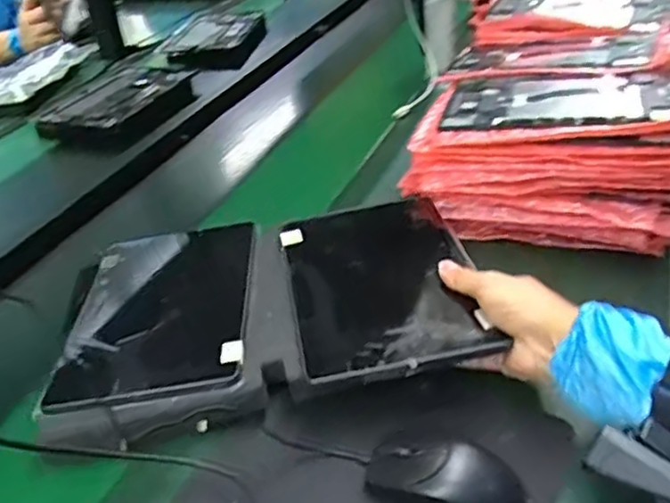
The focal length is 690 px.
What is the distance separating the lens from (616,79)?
759 mm

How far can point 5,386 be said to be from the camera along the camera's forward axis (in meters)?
0.713

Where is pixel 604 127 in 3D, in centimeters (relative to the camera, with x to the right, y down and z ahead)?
(26.5, -12.2, 67.3)

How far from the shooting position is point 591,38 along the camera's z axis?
0.933m

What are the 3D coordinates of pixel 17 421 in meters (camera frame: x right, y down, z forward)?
(-0.262, 0.140, 0.565)

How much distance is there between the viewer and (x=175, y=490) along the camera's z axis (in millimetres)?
517

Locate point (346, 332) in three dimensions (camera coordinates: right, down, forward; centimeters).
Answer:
(0.9, 6.8, 57.4)

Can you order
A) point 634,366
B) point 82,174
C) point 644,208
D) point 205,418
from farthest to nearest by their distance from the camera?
point 82,174, point 644,208, point 205,418, point 634,366

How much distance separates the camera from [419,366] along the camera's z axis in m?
0.531

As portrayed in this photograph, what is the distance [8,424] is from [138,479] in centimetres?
13.2

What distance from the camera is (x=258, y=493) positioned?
0.515m

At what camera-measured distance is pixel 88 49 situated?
131.6 cm

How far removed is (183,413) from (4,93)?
884 millimetres

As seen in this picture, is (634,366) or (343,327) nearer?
(634,366)

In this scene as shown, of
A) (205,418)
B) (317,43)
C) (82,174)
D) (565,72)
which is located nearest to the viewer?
(205,418)

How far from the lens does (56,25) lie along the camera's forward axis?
1.365 m

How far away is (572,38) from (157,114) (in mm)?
664

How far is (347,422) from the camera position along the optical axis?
562 mm

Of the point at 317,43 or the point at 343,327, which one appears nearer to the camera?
the point at 343,327

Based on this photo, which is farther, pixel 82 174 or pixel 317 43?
pixel 317 43

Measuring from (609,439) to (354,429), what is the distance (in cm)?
20.0

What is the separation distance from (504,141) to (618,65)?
188 mm

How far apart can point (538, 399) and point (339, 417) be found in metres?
0.166
